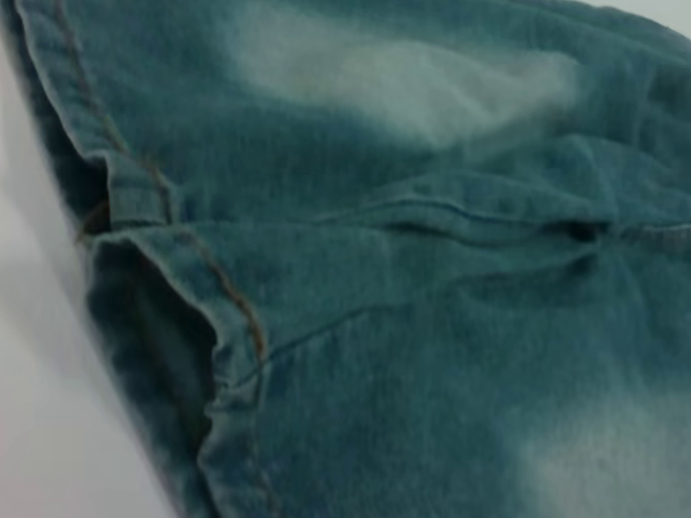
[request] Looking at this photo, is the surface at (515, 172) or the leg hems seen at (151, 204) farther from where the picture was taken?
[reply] The surface at (515, 172).
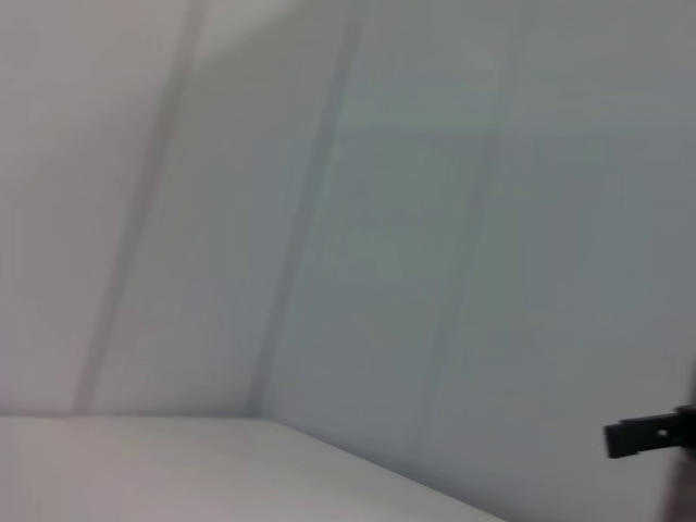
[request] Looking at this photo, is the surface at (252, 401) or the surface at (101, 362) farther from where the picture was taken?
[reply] The surface at (252, 401).
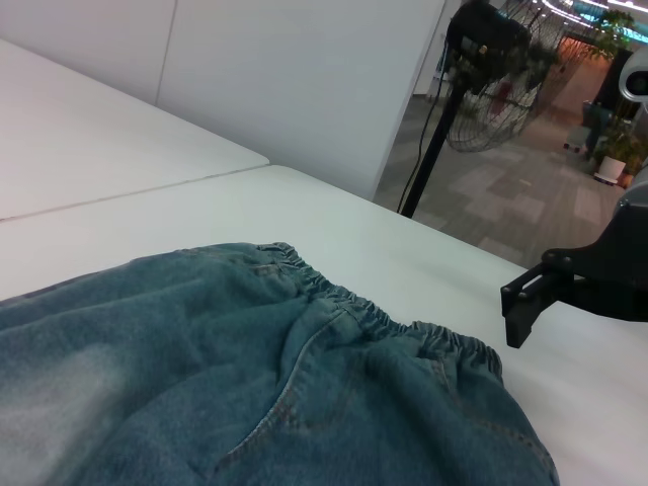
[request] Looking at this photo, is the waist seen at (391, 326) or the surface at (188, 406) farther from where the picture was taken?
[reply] The waist seen at (391, 326).
